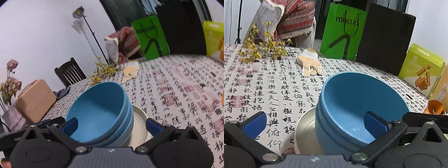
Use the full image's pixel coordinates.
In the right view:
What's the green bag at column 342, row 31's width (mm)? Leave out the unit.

200

